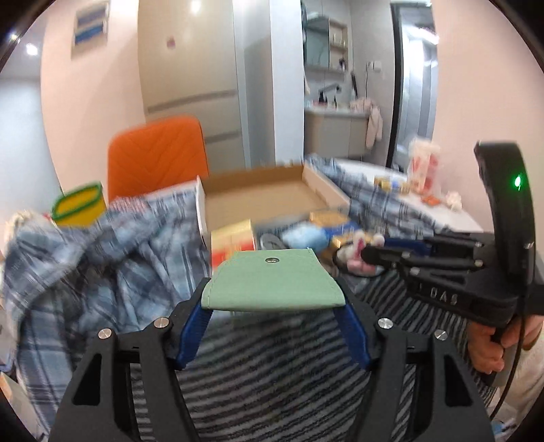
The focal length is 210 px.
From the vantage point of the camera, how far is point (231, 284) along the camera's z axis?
4.18 inches

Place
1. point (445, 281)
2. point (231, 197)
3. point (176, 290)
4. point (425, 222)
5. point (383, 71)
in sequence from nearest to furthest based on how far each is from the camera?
point (445, 281)
point (176, 290)
point (425, 222)
point (231, 197)
point (383, 71)

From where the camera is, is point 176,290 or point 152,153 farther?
point 152,153

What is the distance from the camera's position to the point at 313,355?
0.136 m

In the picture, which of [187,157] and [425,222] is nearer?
[425,222]

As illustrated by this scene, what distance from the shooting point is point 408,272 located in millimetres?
121

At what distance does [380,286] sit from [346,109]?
195.4cm

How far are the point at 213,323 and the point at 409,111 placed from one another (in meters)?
3.662

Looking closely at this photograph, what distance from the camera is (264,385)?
11.9 centimetres

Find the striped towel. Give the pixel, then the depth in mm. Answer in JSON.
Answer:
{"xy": [272, 367], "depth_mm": 130}

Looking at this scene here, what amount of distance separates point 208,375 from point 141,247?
22.8 centimetres

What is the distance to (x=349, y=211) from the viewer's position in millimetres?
362

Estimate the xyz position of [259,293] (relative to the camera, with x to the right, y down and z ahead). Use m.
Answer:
(-0.005, 0.032, 0.097)

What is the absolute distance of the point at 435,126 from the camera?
0.416 meters

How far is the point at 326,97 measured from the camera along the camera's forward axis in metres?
1.703

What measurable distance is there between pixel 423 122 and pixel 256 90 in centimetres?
279.0

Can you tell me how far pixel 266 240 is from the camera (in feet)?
0.935

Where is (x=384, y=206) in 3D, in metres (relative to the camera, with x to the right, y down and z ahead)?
(0.219, -0.040, 0.359)

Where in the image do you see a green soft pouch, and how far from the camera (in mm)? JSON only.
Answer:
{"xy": [272, 280], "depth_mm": 111}
